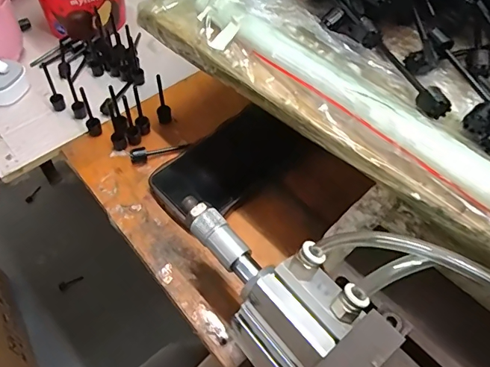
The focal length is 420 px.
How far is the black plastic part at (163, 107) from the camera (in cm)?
43.8
